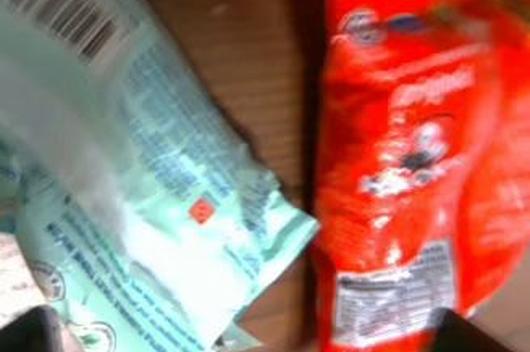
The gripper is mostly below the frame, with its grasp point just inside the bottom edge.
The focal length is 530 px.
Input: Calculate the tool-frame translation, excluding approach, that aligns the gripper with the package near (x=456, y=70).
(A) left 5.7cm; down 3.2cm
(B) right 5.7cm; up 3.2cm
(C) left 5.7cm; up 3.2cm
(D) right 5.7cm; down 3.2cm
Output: (B) right 5.7cm; up 3.2cm
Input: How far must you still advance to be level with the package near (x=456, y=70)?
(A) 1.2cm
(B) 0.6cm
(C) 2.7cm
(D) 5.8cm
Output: (D) 5.8cm
